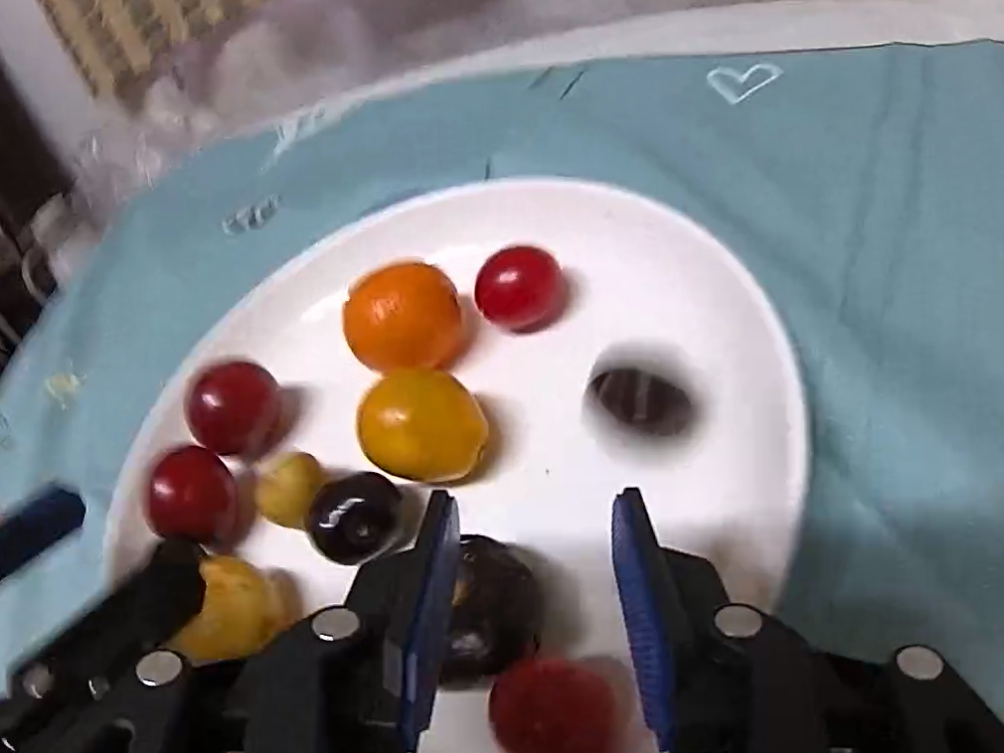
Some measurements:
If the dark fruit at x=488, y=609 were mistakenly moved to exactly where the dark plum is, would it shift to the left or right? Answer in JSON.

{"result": "right"}

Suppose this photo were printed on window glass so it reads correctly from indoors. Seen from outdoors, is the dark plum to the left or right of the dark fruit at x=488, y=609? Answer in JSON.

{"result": "left"}

